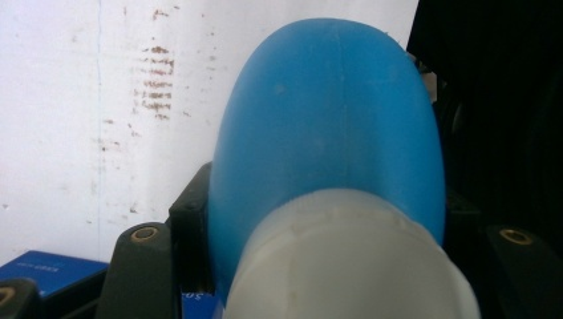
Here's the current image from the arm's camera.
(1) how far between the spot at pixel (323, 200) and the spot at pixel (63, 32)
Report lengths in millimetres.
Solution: 352
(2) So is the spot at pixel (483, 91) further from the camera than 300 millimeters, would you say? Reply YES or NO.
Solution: YES.
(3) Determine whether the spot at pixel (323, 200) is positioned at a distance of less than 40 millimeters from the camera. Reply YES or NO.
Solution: NO.
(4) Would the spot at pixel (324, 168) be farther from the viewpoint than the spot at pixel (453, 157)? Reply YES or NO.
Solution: NO.
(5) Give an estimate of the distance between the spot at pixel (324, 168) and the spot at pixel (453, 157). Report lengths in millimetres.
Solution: 510
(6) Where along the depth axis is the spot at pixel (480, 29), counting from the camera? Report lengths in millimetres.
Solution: 388
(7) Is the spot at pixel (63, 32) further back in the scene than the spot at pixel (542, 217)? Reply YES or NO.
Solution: NO.
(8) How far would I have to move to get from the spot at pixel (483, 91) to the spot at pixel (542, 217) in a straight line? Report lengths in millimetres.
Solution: 184
